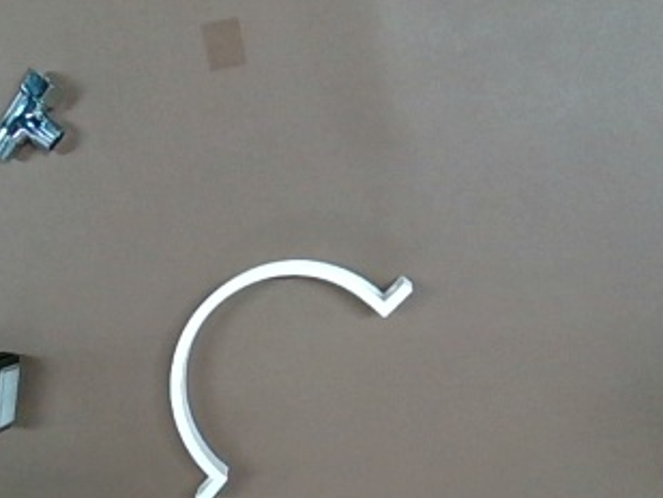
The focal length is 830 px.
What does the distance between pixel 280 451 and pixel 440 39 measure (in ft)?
0.944

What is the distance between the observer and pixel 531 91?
54.5 cm

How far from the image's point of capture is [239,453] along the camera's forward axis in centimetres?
55.0

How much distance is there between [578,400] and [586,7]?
0.255 metres

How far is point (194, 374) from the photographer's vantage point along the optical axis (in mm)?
545

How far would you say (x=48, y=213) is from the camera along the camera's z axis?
53.3cm

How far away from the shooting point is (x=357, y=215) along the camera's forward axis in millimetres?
544

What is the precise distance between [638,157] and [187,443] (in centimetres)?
34.5

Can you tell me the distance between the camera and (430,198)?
0.546 metres

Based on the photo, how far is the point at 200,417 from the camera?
54.7cm

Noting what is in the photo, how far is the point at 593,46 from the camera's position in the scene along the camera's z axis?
54.6 centimetres

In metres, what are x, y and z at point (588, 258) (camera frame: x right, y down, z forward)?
(0.168, 0.007, 0.554)

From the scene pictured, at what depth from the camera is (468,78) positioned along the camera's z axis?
54.2 cm

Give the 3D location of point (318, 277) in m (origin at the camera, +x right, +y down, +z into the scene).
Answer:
(-0.009, 0.019, 0.543)

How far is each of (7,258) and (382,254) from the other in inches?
9.64

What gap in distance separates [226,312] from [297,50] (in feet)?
0.569

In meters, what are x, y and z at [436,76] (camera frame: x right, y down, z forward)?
(0.066, -0.109, 0.541)

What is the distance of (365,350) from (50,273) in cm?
21.3
